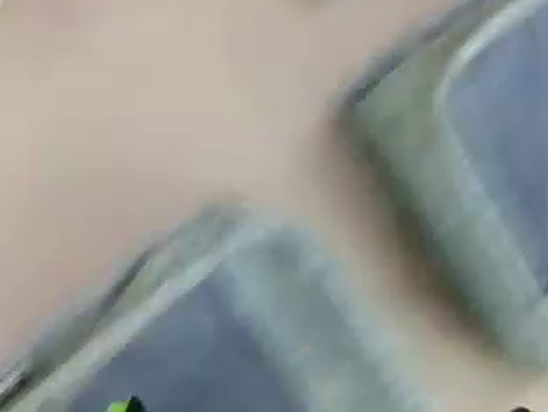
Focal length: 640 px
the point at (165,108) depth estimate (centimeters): 36.4
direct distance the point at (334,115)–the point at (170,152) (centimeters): 10.2
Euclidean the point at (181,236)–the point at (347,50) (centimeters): 15.2
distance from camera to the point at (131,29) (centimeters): 35.9
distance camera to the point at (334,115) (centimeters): 38.7
